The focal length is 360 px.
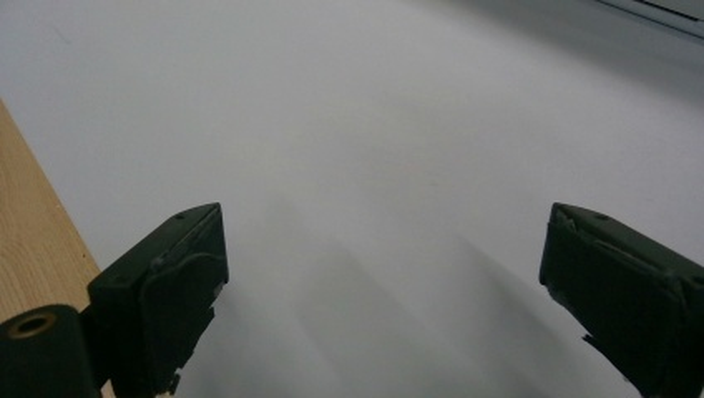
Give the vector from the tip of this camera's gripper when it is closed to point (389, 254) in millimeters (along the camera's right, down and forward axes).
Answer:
(5, 13, 15)

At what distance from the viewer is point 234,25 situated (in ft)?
0.663

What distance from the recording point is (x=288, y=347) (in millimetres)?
115

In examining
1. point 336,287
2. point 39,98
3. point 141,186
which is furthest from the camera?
point 39,98

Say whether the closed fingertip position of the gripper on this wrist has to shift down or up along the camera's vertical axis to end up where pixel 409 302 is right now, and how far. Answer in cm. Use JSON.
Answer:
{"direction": "down", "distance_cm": 2.8}

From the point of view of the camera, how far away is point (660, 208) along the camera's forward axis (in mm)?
125

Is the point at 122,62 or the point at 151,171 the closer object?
the point at 151,171

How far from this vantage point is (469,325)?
0.371 feet

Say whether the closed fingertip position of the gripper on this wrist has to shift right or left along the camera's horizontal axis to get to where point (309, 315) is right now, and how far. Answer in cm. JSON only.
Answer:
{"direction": "left", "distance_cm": 2.3}

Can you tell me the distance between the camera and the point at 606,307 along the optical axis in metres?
0.071

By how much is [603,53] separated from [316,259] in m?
0.159

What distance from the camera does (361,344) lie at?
11.4 centimetres

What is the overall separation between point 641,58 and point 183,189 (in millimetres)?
208

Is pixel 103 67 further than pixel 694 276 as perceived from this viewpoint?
Yes

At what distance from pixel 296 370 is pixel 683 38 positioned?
0.704 feet

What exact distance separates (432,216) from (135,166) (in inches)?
5.09

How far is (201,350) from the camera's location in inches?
4.63

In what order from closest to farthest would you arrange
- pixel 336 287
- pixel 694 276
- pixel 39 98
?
pixel 694 276 < pixel 336 287 < pixel 39 98

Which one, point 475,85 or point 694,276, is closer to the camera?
point 694,276

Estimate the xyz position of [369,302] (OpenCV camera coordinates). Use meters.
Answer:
(0.006, 0.035, 0.120)

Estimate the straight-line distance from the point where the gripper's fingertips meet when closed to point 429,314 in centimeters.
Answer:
3.5

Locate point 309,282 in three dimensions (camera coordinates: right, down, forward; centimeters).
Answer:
(-1.4, 2.9, 12.5)

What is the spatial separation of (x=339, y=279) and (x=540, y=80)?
0.409 ft

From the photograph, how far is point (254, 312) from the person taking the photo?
0.400ft

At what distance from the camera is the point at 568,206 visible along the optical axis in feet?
0.281

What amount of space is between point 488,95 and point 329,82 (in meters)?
0.073

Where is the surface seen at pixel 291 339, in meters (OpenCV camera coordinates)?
(-0.019, 0.046, 0.117)
